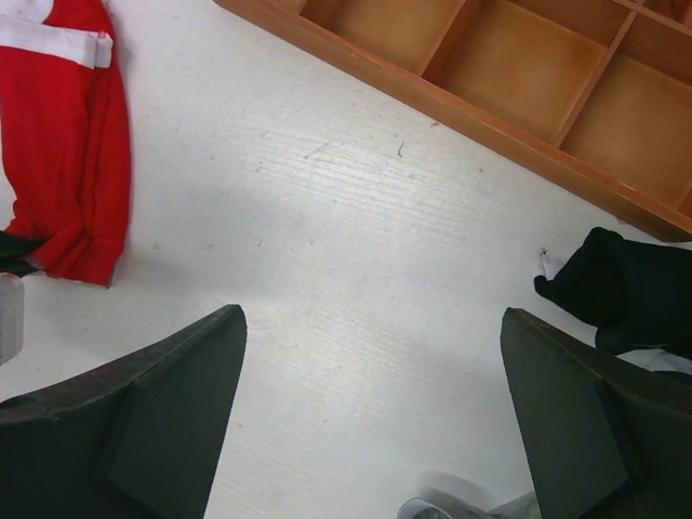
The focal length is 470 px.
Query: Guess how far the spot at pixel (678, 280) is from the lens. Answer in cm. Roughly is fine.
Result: 24 centimeters.
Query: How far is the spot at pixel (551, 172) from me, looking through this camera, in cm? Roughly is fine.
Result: 27 centimeters.
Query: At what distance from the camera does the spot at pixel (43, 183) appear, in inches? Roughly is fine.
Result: 14 inches.
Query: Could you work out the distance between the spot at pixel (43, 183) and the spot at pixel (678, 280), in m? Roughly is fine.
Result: 0.42 meters.
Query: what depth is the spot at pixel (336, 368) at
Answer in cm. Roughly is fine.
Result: 32 centimeters.
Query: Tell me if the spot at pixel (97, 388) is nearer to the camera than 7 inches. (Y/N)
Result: Y.
